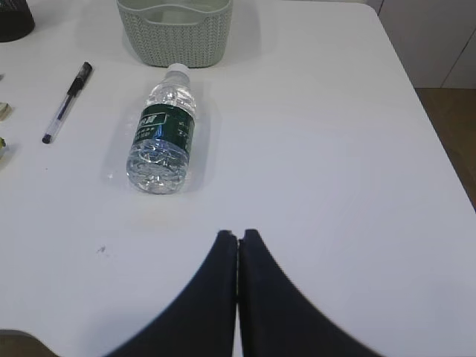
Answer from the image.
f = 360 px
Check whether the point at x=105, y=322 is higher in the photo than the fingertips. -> No.
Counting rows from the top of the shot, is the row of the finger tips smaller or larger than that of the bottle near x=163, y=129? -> Larger.
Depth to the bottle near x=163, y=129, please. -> About 37 centimetres.
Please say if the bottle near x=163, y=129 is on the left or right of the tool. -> Left.
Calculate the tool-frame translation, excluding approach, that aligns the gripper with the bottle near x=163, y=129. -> Left: 7 centimetres and down: 5 centimetres.
